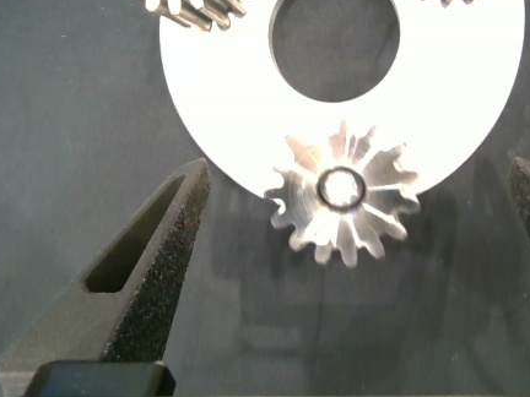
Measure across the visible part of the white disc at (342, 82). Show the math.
Real size ≈ 13.5 cm
Endpoints: (167, 82), (513, 82)
Size in pixels = 513 - 167 = 346 px
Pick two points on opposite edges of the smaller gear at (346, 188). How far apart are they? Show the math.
Real size ≈ 4.3 cm
Endpoints: (319, 262), (368, 132)
Size in pixels = √((368 - 319)² + (262 - 132)²) = 139 px
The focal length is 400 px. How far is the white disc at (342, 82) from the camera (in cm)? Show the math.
Depth = focal length × real size / size in pixels = 400 × 13.5 / 346 = 15.6 cm
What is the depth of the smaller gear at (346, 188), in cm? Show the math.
Depth = focal length × real size / size in pixels = 400 × 4.3 / 139 = 12.4 cm
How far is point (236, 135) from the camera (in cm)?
16.3
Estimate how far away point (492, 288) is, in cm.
16.7
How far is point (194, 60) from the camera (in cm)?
15.9
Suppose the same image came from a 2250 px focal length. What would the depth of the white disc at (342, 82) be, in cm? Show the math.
Depth = focal length × real size / size in pixels = 2250 × 13.5 / 346 = 87.8 cm
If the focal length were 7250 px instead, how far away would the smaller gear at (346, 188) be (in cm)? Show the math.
Depth = focal length × real size / size in pixels = 7250 × 4.3 / 139 = 224.3 cm
